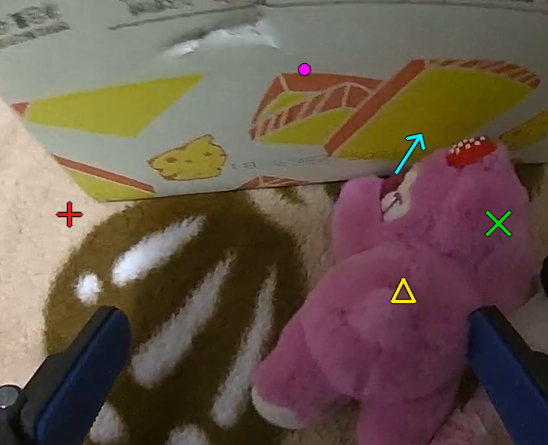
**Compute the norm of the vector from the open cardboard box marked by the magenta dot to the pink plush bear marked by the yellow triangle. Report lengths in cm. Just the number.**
6.4

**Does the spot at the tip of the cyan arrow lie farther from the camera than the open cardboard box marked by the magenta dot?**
Yes

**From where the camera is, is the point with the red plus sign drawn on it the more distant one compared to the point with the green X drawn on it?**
Yes

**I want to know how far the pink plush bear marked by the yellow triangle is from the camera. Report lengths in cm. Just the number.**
10.4

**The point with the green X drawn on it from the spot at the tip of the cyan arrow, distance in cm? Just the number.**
4.0

